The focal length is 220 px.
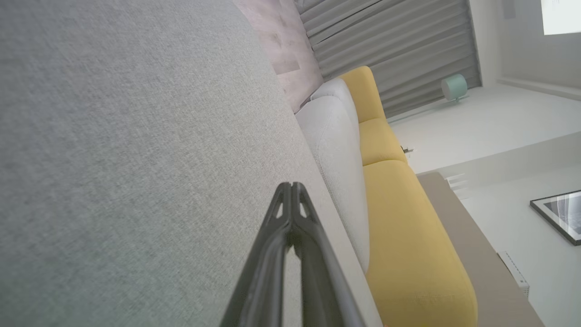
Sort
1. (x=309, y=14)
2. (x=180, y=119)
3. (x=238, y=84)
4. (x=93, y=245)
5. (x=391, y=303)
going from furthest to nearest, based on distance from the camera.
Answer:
(x=309, y=14) → (x=391, y=303) → (x=238, y=84) → (x=180, y=119) → (x=93, y=245)

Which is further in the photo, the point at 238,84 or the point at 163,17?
the point at 238,84

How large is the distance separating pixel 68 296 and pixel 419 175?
81.35 inches

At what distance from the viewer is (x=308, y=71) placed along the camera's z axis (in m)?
2.450

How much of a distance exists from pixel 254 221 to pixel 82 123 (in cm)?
13.9

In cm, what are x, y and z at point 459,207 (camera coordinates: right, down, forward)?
(104.8, 21.1, 134.0)

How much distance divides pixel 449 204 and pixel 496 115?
139.5 centimetres

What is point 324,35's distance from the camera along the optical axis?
10.000 ft

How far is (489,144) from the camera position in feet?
5.643

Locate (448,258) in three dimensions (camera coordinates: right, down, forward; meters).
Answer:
(0.589, 0.318, 0.806)

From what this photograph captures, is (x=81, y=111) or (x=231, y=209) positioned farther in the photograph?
(x=231, y=209)

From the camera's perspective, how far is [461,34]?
2702 millimetres

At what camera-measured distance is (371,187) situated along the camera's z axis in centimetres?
138.0

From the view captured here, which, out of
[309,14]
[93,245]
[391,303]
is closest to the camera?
[93,245]

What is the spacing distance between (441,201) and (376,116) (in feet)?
4.614

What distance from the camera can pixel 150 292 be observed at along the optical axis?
115 mm

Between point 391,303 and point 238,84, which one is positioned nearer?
point 238,84

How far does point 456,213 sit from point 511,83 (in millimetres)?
2448

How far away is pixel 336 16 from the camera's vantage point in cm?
291.3

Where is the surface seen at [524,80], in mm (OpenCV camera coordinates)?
(2683, -1077, 2373)

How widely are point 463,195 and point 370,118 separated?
128.0 cm

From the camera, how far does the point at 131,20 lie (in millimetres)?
149

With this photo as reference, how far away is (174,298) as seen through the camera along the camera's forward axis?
124 mm
